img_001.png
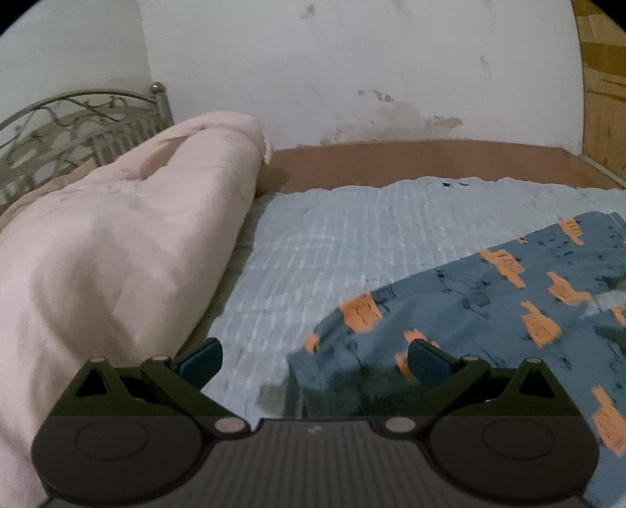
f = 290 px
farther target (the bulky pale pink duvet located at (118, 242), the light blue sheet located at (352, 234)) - The light blue sheet.
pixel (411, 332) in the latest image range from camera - 25.2 centimetres.
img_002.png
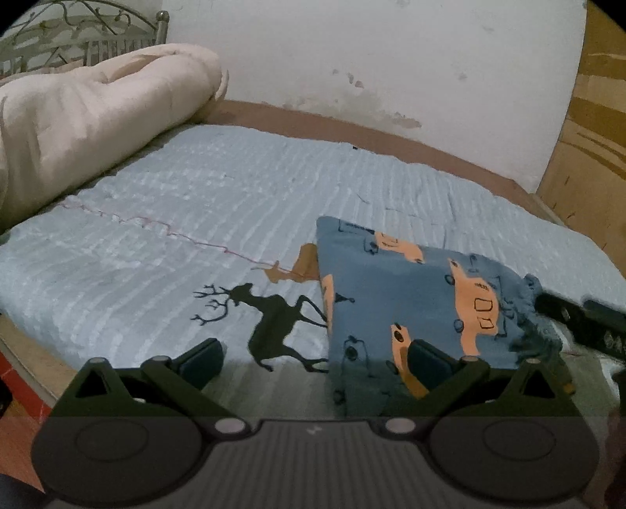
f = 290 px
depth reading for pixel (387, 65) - 106.0 centimetres.
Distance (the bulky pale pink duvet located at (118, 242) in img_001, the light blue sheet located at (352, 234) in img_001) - 32.6 centimetres.
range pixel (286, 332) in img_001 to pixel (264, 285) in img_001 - 9.5 centimetres.
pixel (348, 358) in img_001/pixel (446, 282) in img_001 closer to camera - Pixel (348, 358) in img_001.
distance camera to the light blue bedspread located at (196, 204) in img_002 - 30.5 centimetres.
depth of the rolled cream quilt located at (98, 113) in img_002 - 28.2 centimetres.
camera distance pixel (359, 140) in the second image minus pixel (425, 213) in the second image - 54.1 centimetres.
